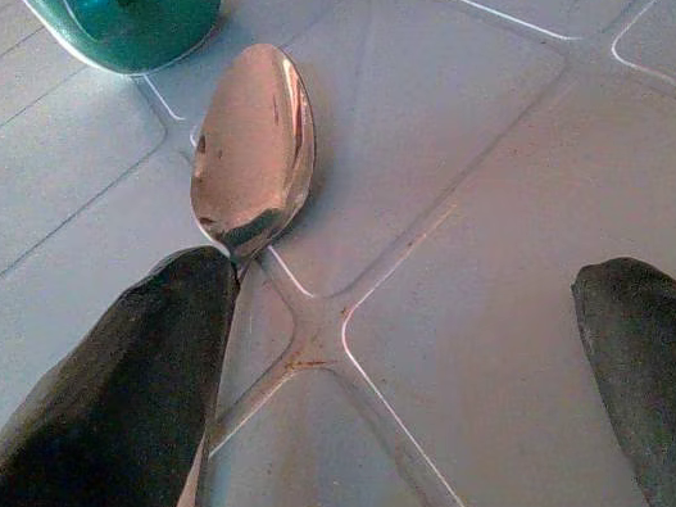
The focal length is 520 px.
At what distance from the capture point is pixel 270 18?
20.4 cm

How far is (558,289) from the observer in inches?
3.98

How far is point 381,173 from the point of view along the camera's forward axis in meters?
0.134

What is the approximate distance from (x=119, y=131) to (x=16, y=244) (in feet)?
0.175

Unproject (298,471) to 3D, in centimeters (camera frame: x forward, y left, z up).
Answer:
(9.8, 0.7, -4.1)

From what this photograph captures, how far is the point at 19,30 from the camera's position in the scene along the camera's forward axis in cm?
30.3

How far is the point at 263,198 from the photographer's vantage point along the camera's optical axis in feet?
0.421

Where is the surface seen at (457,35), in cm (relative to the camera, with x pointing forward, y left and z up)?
(15.7, -3.7, 6.7)

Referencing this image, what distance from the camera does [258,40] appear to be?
197mm

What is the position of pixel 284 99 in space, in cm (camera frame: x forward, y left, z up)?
(13.8, 1.4, 4.1)

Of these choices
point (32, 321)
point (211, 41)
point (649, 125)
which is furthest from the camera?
point (211, 41)

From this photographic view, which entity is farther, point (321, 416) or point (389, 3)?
point (389, 3)

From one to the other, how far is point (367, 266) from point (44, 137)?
0.539ft

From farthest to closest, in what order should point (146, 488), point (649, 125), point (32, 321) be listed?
point (32, 321) > point (649, 125) > point (146, 488)

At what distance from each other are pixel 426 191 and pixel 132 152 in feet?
0.364

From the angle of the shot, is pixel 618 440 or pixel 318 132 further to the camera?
pixel 318 132

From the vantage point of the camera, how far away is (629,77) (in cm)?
12.5

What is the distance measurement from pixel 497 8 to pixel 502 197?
0.251ft

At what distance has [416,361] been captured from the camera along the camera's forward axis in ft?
0.337

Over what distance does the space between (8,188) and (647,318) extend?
0.697 ft

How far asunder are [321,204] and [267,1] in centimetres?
12.4

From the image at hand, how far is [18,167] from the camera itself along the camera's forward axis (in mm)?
204
